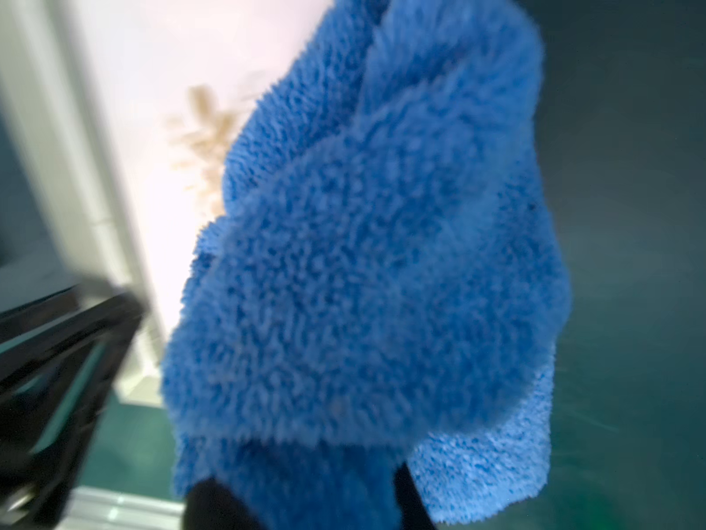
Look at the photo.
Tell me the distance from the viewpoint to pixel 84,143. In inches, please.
4.3 in, roughly.

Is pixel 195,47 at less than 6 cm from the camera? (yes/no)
no

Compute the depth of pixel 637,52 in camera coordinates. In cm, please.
That's 9.6 cm.

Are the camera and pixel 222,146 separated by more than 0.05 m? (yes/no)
yes

